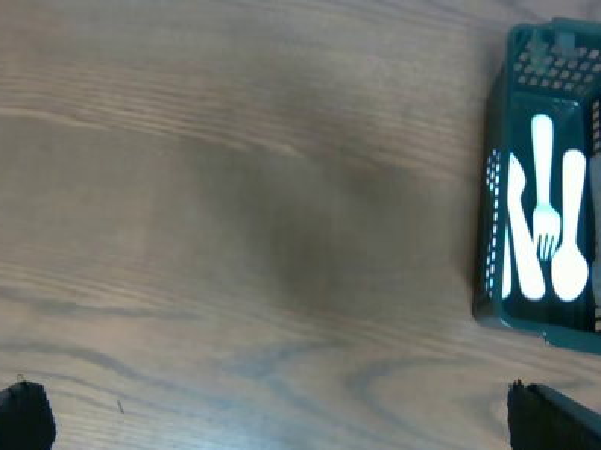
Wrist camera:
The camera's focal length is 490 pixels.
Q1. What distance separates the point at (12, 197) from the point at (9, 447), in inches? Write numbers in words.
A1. nineteen inches

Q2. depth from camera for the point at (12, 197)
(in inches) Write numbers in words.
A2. nineteen inches

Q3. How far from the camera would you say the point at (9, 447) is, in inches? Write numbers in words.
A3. three inches

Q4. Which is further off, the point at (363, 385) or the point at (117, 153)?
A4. the point at (117, 153)

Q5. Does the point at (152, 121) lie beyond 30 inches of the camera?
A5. no

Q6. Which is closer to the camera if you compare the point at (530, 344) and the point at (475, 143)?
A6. the point at (530, 344)

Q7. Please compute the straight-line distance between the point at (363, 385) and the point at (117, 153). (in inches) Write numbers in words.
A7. thirteen inches

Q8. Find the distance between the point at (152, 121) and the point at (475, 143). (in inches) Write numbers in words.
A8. fourteen inches

